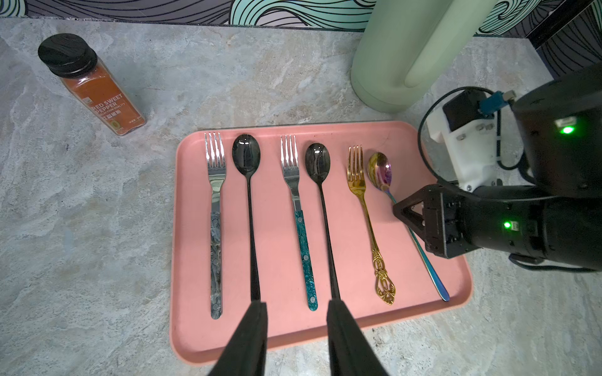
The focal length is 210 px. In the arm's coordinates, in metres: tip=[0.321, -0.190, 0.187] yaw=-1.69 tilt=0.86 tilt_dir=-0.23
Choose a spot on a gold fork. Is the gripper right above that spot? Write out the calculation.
Gold fork: pixel (385, 287)
Where the gripper would land: (280, 291)
Error right in the image ≈ 0.137 m
Error up in the image ≈ 0.002 m
Image right, in the arm's axes = (cos(yaw), sin(yaw)) = (cos(-1.69), sin(-1.69)) = (-0.119, -0.993)
Image up, in the arm's axes = (-sin(yaw), cos(yaw)) = (0.993, -0.119)
Move = error right × image right + error up × image up = 0.137 × (-0.119, -0.993) + 0.002 × (0.993, -0.119) = (-0.014, -0.136) m
New position = tip + move = (0.321, -0.190) + (-0.014, -0.136) = (0.307, -0.326) m
Length of the move = √((-0.014)² + (-0.136)²) = 0.137 m
Lined up (within 0.02 m)? 0.137 ≥ 0.02, so no
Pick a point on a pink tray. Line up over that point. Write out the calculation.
Pink tray: pixel (199, 334)
Where the gripper would land: (280, 291)
Error right in the image ≈ -0.089 m
Error up in the image ≈ -0.040 m
Image right, in the arm's axes = (cos(yaw), sin(yaw)) = (cos(-1.69), sin(-1.69)) = (-0.119, -0.993)
Image up, in the arm's axes = (-sin(yaw), cos(yaw)) = (0.993, -0.119)
Move = error right × image right + error up × image up = -0.089 × (-0.119, -0.993) + (-0.040) × (0.993, -0.119) = (-0.029, 0.093) m
New position = tip + move = (0.321, -0.190) + (-0.029, 0.093) = (0.292, -0.097) m
Length of the move = √((-0.029)² + 0.093²) = 0.097 m
Lined up before moving (within 0.02 m)? 0.097 ≥ 0.02, so no
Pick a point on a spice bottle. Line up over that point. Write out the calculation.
Spice bottle: pixel (72, 60)
Where the gripper would land: (280, 291)
Error right in the image ≈ -0.219 m
Error up in the image ≈ 0.203 m
Image right, in the arm's axes = (cos(yaw), sin(yaw)) = (cos(-1.69), sin(-1.69)) = (-0.119, -0.993)
Image up, in the arm's axes = (-sin(yaw), cos(yaw)) = (0.993, -0.119)
Move = error right × image right + error up × image up = -0.219 × (-0.119, -0.993) + 0.203 × (0.993, -0.119) = (0.228, 0.193) m
New position = tip + move = (0.321, -0.190) + (0.228, 0.193) = (0.549, 0.003) m
Length of the move = √(0.228² + 0.193²) = 0.299 m
Lined up before moving (within 0.02 m)? 0.299 ≥ 0.02, so no
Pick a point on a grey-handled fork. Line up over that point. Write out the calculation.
Grey-handled fork: pixel (214, 150)
Where the gripper would land: (280, 291)
Error right in the image ≈ -0.100 m
Error up in the image ≈ 0.174 m
Image right, in the arm's axes = (cos(yaw), sin(yaw)) = (cos(-1.69), sin(-1.69)) = (-0.119, -0.993)
Image up, in the arm's axes = (-sin(yaw), cos(yaw)) = (0.993, -0.119)
Move = error right × image right + error up × image up = -0.100 × (-0.119, -0.993) + 0.174 × (0.993, -0.119) = (0.185, 0.079) m
New position = tip + move = (0.321, -0.190) + (0.185, 0.079) = (0.506, -0.111) m
Length of the move = √(0.185² + 0.079²) = 0.201 m
Lined up before moving (within 0.02 m)? 0.201 ≥ 0.02, so no
